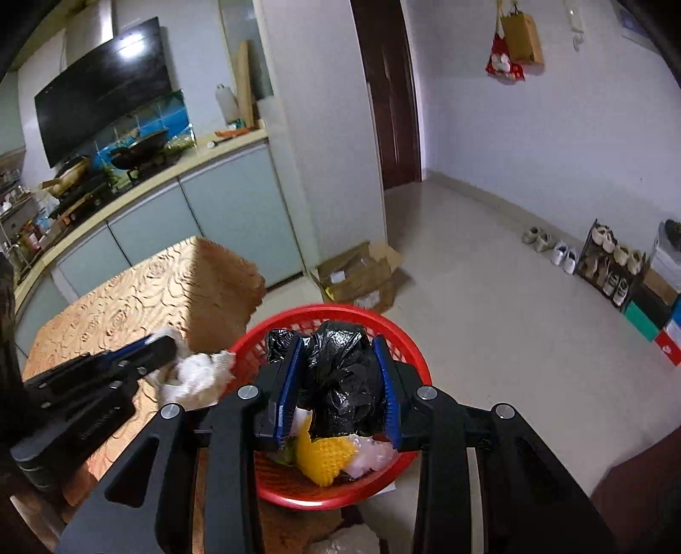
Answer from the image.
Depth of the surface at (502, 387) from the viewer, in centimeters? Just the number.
74.9
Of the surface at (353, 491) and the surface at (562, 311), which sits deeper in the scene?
surface at (562, 311)
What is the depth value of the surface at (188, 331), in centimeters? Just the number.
27.8
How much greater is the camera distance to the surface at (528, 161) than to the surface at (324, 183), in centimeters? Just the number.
35.5
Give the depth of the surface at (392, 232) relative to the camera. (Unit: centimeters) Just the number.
155.9
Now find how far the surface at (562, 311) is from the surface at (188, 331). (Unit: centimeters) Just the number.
137.8
